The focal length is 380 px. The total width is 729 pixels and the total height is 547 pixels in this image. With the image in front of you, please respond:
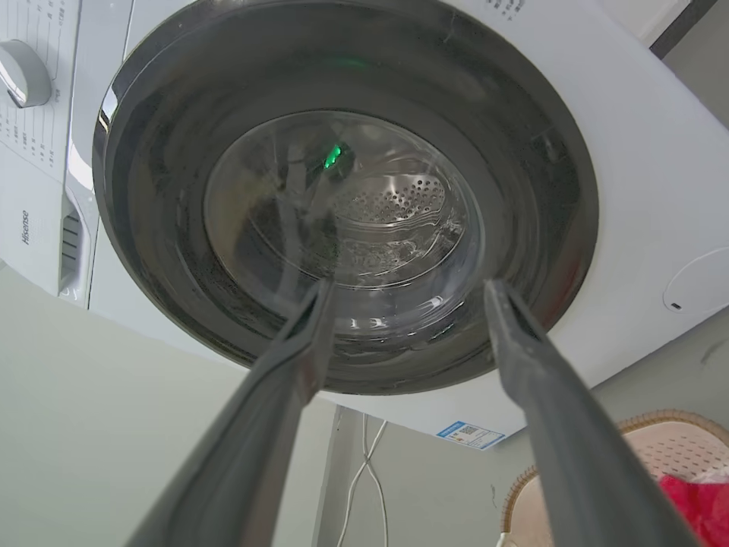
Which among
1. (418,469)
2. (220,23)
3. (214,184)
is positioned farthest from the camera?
(418,469)

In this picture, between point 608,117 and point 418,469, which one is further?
point 418,469

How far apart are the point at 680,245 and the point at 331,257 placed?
1.371 ft

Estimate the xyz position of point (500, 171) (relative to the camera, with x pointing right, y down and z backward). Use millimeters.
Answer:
(120, -91, -321)

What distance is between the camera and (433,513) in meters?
0.842

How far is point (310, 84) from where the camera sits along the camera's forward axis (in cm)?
29.7

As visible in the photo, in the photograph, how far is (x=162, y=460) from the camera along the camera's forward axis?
3.942 feet

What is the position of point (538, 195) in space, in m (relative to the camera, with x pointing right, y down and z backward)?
(0.157, -0.071, -0.323)

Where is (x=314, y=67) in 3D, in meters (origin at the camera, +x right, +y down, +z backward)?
(-0.038, -0.156, -0.287)

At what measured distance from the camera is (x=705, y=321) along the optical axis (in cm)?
47.0

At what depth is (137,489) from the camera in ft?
3.787

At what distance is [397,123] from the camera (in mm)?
314

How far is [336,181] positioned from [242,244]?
0.456 feet

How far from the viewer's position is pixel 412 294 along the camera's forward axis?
49.9cm

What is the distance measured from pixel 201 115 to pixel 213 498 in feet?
1.086

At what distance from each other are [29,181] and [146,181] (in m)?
0.174

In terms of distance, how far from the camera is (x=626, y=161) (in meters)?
0.329

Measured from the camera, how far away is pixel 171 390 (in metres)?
1.274

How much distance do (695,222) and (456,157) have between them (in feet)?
0.933

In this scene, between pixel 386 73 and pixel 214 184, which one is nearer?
pixel 386 73

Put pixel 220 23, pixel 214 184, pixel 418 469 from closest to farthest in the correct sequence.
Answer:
pixel 220 23, pixel 214 184, pixel 418 469

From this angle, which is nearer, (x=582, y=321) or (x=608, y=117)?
(x=608, y=117)

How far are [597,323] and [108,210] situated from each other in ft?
1.924
